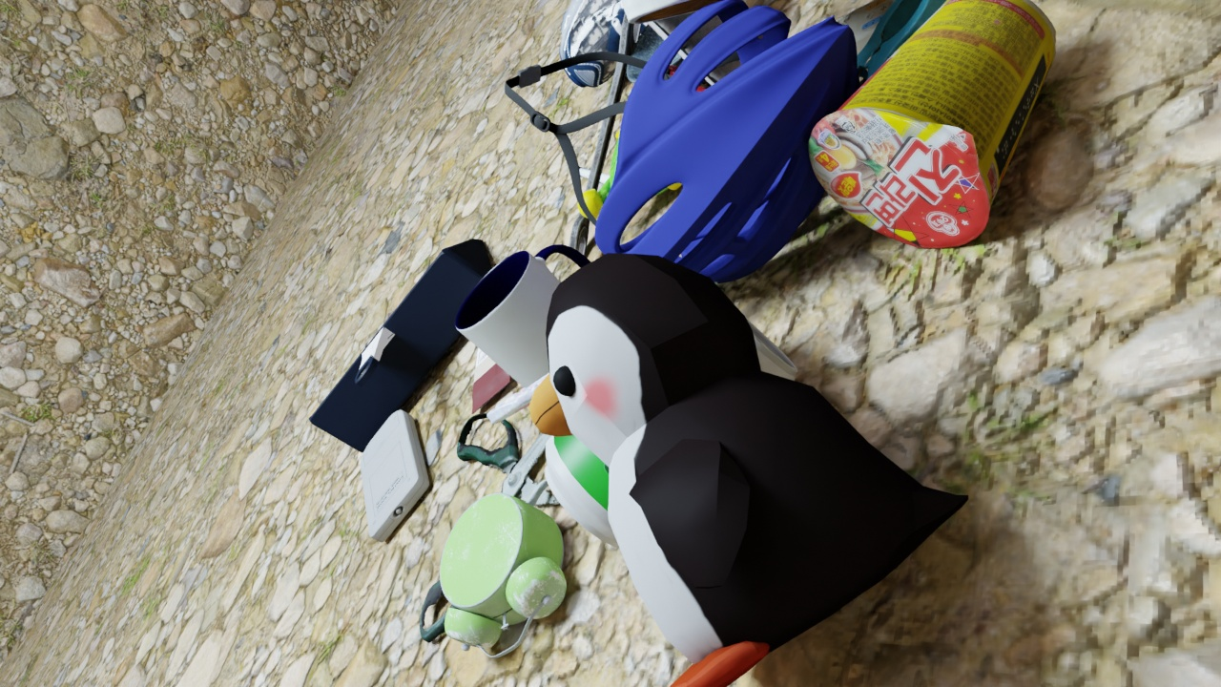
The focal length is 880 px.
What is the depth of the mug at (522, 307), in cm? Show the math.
Endpoints: (579, 252), (488, 357)
True span ≈ 10.7 cm
Apparent span = sqrt((579 - 488)^2 + (357 - 252)^2) = 139 px
Distance = focal length * true span / apparent span = 880 * 10.7 / 139 = 67.7 cm
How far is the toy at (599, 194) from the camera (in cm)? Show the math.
Endpoints: (679, 63), (587, 220)
True span ≈ 15.2 cm
Apparent span = sqrt((679 - 587)^2 + (220 - 63)^2) = 182 px
Distance = focal length * true span / apparent span = 880 * 15.2 / 182 = 73.5 cm
